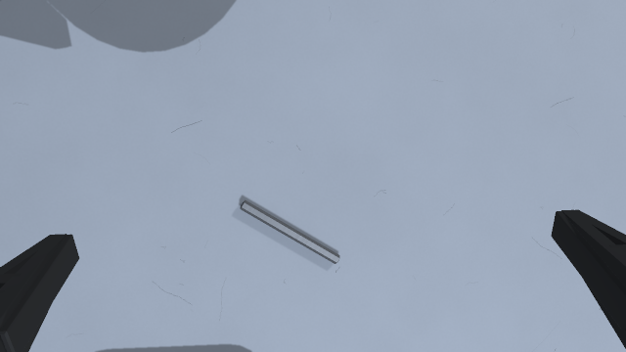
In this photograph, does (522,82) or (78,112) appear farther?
(522,82)

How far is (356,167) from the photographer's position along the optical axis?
0.678ft

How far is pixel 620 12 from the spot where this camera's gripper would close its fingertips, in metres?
0.186

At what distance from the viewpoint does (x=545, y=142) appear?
22.1 cm

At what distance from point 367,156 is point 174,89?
7.6 cm

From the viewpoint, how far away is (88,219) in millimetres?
189

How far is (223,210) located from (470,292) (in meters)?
0.105

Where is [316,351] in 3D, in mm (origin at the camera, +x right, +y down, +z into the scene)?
(1, 68, 207)

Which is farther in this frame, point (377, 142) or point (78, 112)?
point (377, 142)

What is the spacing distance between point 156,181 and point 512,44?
150 millimetres

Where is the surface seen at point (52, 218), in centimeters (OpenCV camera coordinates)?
(-9.1, 1.5, 18.7)

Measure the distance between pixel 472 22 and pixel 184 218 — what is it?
0.136 metres

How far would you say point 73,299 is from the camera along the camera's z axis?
7.45 inches

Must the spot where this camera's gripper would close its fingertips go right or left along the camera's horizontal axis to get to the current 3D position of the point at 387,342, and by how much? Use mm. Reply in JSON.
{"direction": "right", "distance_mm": 29}

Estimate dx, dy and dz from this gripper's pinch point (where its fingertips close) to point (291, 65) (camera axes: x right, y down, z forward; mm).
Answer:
(-8, -55, 80)

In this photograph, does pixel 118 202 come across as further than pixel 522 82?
No

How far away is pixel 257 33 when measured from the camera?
197mm

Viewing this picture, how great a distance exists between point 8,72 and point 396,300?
163mm

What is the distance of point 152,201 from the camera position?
193 mm

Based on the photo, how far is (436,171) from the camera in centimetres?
21.3

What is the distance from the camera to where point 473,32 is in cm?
21.3

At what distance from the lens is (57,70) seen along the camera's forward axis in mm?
185

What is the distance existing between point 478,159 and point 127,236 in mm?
138

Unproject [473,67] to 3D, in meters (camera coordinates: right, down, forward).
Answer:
(0.064, -0.043, 0.214)
